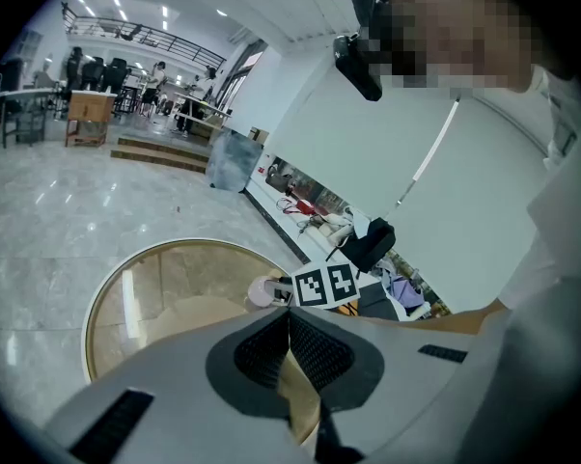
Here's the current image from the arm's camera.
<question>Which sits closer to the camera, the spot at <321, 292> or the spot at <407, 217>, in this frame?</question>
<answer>the spot at <321, 292></answer>
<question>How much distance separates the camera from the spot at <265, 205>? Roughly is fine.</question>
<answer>approx. 1871 mm</answer>
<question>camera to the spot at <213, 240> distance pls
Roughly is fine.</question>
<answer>approx. 450 mm</answer>
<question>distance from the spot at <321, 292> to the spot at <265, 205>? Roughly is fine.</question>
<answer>approx. 1769 mm</answer>
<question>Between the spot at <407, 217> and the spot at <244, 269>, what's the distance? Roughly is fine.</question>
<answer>approx. 1377 mm</answer>
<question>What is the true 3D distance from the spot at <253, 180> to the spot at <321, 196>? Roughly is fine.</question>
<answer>approx. 1020 mm</answer>
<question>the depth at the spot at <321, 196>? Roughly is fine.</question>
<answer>approx. 1765 mm</answer>
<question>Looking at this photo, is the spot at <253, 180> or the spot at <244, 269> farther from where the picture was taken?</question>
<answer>the spot at <253, 180></answer>
